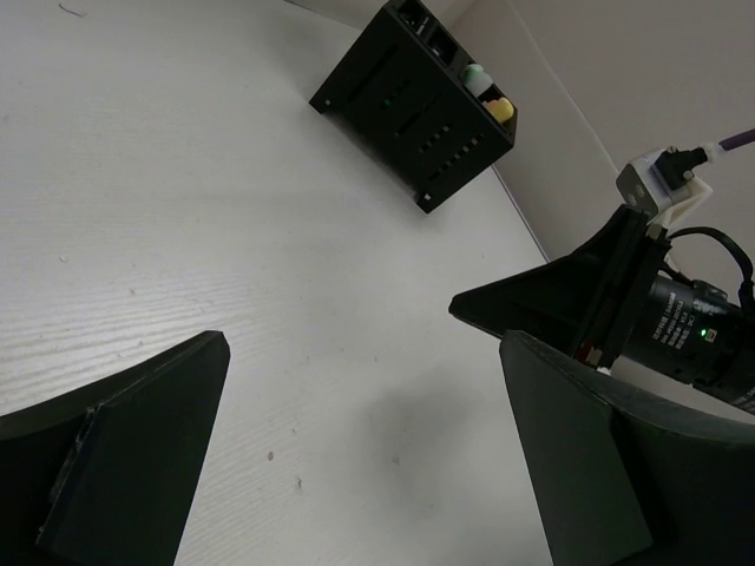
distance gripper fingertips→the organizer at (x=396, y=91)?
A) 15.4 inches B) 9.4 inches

A

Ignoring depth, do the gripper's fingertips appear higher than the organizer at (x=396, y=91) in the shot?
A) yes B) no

B

